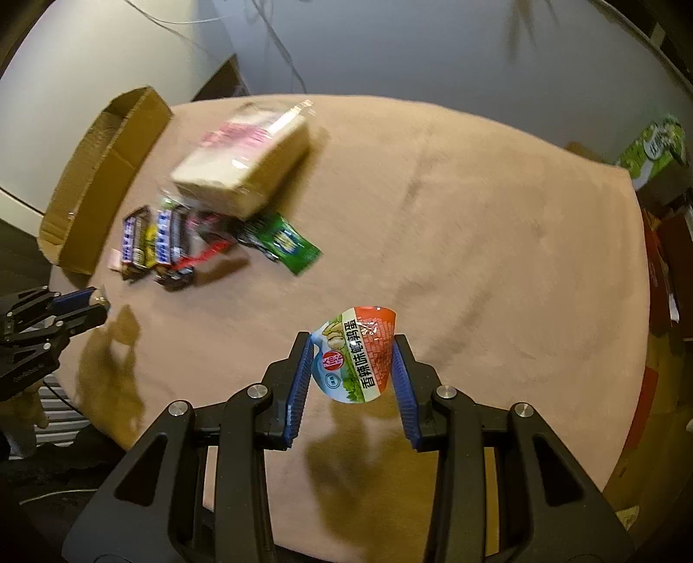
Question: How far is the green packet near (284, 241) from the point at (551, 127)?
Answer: 74 cm.

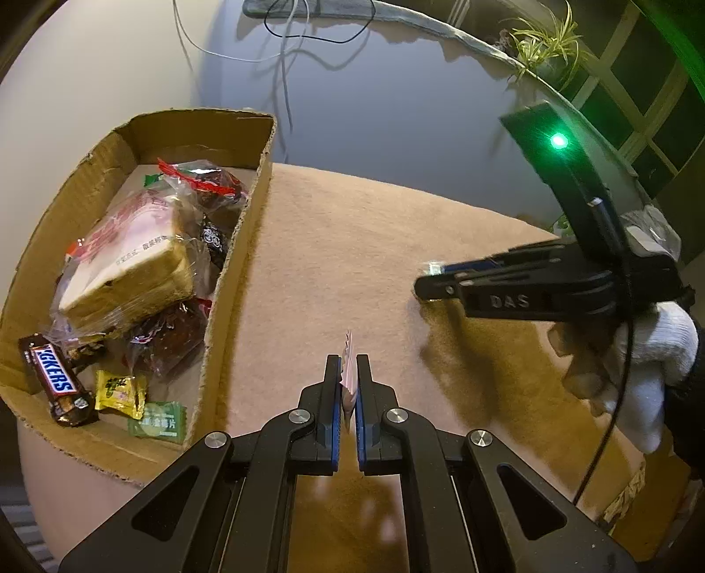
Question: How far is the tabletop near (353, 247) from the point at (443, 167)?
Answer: 60 cm.

